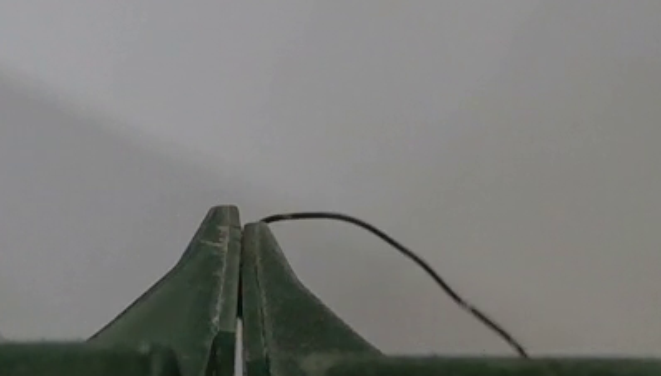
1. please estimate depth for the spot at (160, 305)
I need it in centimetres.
roughly 9.5 cm
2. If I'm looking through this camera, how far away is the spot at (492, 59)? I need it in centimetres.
roughly 48.0 cm
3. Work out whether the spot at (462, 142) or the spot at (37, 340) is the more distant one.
the spot at (37, 340)
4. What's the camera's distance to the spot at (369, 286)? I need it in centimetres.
roughly 56.1 cm
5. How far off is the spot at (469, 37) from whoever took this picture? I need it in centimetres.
roughly 47.3 cm
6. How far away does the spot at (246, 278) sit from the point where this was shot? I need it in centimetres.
roughly 10.9 cm
